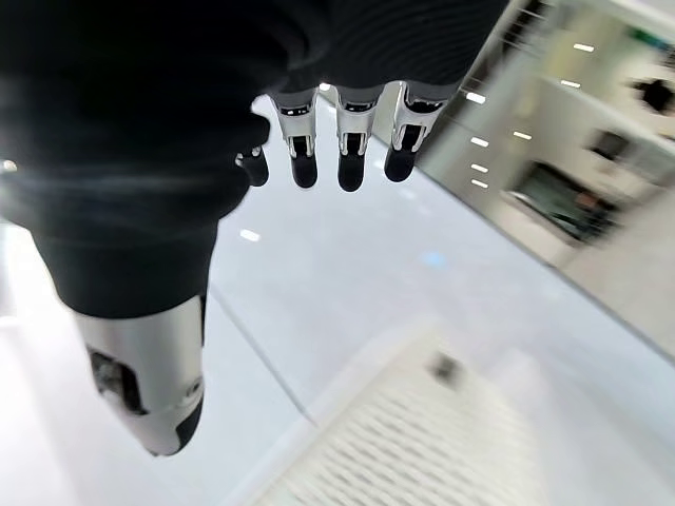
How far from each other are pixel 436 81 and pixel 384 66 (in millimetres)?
16

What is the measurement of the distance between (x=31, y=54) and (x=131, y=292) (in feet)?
0.125

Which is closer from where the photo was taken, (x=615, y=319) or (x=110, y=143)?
(x=110, y=143)

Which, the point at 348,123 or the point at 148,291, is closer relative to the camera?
the point at 148,291

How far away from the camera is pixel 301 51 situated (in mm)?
61

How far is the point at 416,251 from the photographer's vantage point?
0.752 m

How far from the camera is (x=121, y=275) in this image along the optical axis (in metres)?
0.061

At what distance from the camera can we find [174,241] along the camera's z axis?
62mm

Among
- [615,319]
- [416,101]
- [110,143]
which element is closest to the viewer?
[110,143]

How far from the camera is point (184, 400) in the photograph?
0.272 ft

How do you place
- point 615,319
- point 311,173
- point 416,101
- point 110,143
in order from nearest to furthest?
point 110,143 < point 416,101 < point 311,173 < point 615,319

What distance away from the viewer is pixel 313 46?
0.064 meters

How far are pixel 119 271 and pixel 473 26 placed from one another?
3.43 inches

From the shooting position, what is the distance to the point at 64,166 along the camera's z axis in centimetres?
4.9

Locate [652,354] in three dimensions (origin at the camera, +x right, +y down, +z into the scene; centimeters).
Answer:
(52.0, 13.6, 51.6)

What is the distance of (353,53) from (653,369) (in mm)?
699

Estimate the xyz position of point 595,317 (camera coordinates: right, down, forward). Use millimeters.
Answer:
(471, 85, 570)

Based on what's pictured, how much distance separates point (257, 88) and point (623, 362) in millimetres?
704

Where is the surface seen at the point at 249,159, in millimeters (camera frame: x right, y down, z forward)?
(-31, -48, 147)

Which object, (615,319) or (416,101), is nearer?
(416,101)

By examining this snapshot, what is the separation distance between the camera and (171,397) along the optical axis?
0.080m

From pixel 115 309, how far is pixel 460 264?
726mm

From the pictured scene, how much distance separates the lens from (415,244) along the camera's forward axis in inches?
29.73
